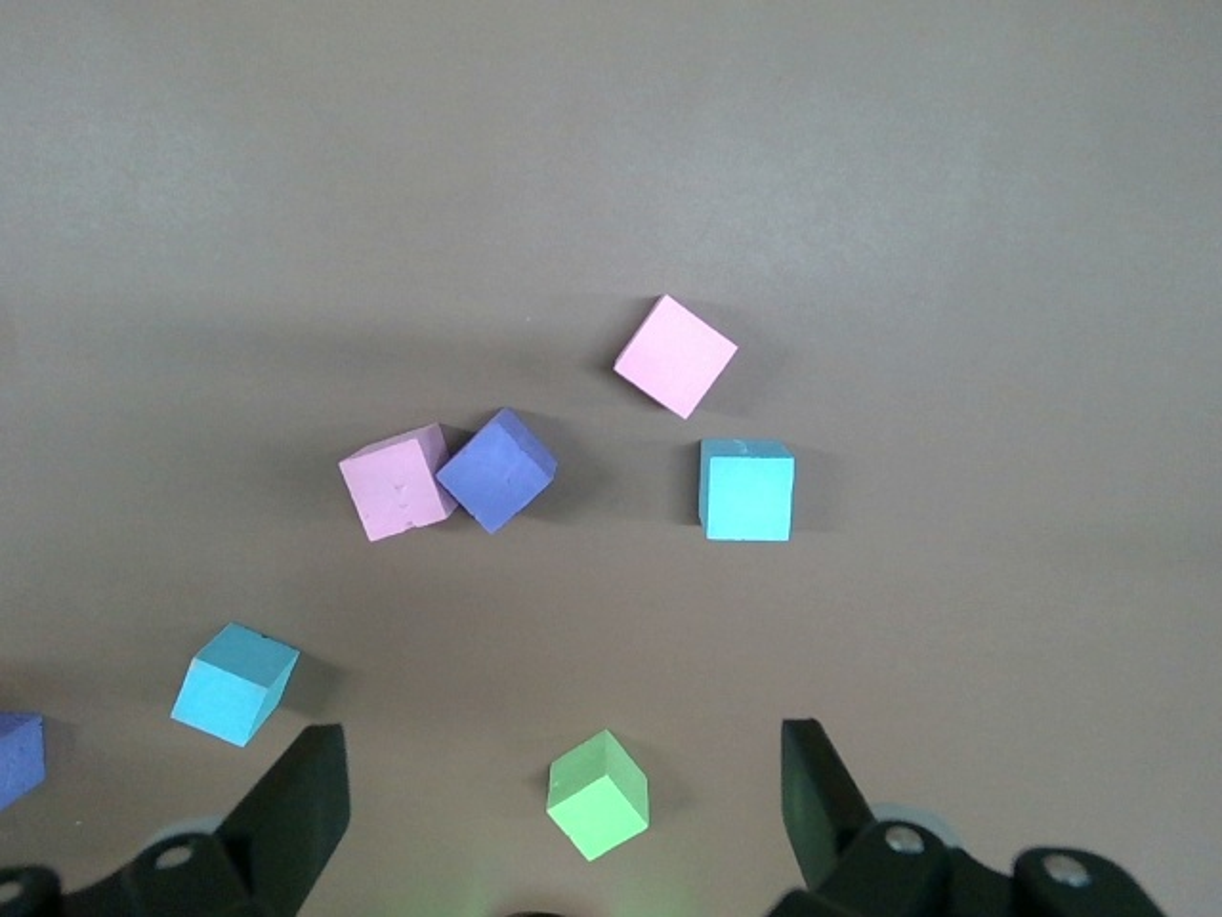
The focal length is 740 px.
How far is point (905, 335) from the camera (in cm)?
54.2
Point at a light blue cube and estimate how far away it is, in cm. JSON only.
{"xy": [235, 682], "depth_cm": 56.0}
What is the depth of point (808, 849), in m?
0.13
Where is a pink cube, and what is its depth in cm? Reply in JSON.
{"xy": [676, 354], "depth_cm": 48.7}
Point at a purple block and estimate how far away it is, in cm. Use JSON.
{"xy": [503, 469], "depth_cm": 51.4}
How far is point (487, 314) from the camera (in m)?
0.55
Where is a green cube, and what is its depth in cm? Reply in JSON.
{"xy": [600, 788], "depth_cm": 57.7}
